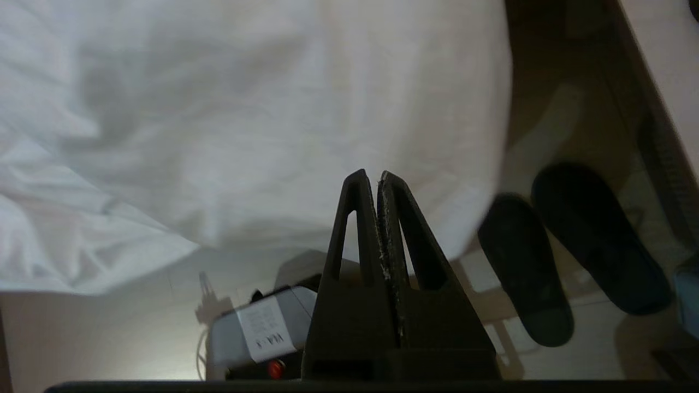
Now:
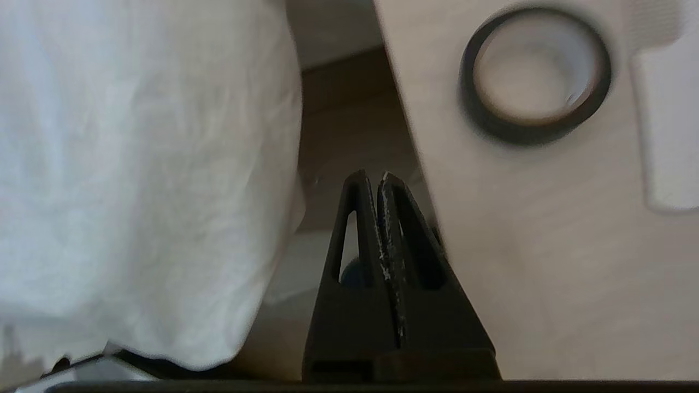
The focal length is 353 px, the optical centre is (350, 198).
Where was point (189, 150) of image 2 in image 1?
[455, 93]
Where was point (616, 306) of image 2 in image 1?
out of view
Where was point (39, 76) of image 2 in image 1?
[369, 50]
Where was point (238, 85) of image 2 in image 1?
[488, 36]
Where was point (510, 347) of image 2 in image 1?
out of view
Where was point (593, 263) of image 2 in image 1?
out of view
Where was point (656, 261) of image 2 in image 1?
out of view
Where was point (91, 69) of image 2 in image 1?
[403, 39]
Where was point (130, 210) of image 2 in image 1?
[411, 145]
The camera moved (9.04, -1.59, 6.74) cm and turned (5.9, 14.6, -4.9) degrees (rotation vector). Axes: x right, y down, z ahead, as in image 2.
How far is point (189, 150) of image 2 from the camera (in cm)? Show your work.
Same point in image 1: (455, 93)
Lens distortion: small
Without the rotation = (455, 93) rotated by (-5.9, -14.6, 4.9) degrees = (367, 140)
Parallax in x = 367 - 189 = 178 px
Pixels from centre = 367 - 350 = 17 px
Depth = (focal length * move right - pixels from centre * move ahead) / parallax = (353 * 9.04 - 17 * 6.74) / 178 = (3191.12 - 114.58) / 178 = 3076.54 / 178 = 17.3 cm
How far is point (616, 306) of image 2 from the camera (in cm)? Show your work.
Same point in image 1: out of view, so can't triangulate
Depth by eye ~ 16.0 cm
